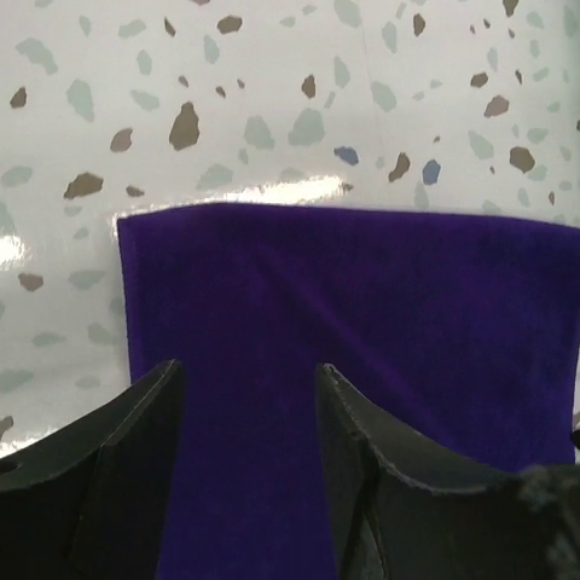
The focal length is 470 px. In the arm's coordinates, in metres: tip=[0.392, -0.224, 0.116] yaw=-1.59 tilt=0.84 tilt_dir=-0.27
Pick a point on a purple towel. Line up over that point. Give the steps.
Purple towel: at (450, 314)
Going straight down, the gripper lands at: (201, 332)
Error right in the picture ≈ 0.153 m
Error up in the picture ≈ 0.006 m
Picture right, in the arm's axes = (cos(yaw), sin(yaw)) = (cos(-1.59), sin(-1.59)) = (-0.019, -1.000)
Picture up, in the arm's axes = (-sin(yaw), cos(yaw)) = (1.000, -0.019)
Move = error right * picture right + error up * picture up = 0.153 * (-0.019, -1.000) + 0.006 * (1.000, -0.019) = (0.003, -0.153) m
Target = tip + move = (0.392, -0.224) + (0.003, -0.153) = (0.395, -0.377) m
Distance to move = sqrt(0.003^2 + (-0.153)^2) = 0.153 m
Already lined up (within 0.02 m)? 0.153 >= 0.02, so no
